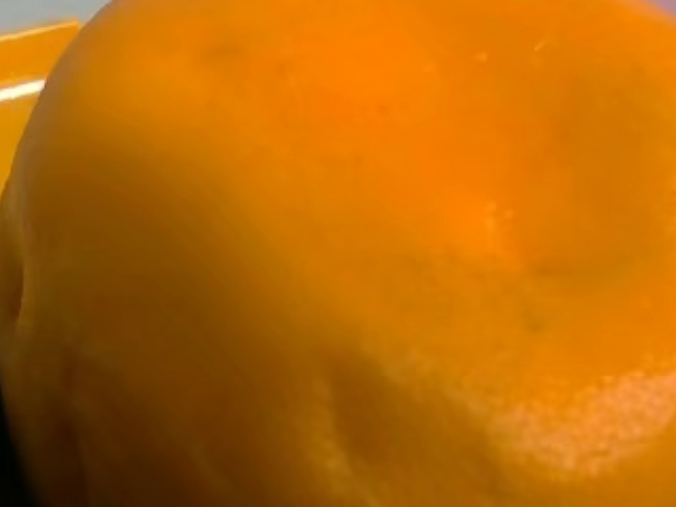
distance camera to the fruit near (408, 315): 6 cm
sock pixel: Not in this picture
depth of the surface at (144, 49): 6 cm
